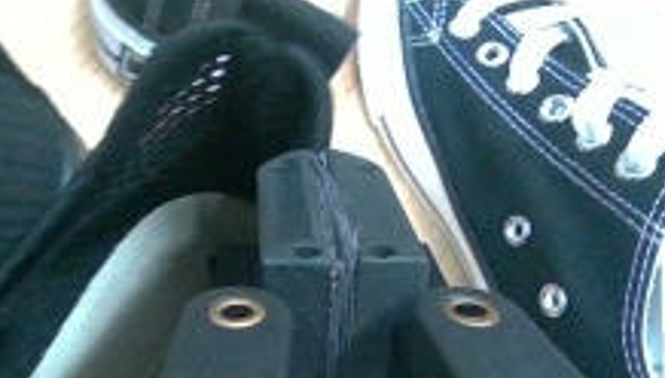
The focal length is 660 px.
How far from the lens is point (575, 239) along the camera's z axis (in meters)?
0.18

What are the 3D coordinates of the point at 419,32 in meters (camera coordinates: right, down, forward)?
(0.030, -0.055, 0.237)

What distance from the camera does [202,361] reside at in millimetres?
65

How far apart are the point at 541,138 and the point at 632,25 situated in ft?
0.50

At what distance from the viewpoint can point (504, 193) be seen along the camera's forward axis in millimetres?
203

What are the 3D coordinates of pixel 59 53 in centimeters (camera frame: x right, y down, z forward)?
(-10.9, -5.4, 25.2)

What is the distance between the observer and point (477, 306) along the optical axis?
79mm

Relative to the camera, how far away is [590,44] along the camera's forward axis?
216mm

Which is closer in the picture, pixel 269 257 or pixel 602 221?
pixel 269 257

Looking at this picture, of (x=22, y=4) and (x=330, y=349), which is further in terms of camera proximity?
(x=22, y=4)

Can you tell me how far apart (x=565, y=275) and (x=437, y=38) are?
0.09 m

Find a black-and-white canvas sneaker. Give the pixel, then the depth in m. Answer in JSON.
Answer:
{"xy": [584, 172], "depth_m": 0.188}

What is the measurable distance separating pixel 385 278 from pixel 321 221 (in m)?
0.01

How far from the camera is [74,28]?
0.26 m

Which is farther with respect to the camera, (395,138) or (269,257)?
(395,138)

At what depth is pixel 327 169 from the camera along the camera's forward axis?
114mm

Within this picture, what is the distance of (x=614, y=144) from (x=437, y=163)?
2.20 inches

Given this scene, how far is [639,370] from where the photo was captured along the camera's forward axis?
169mm
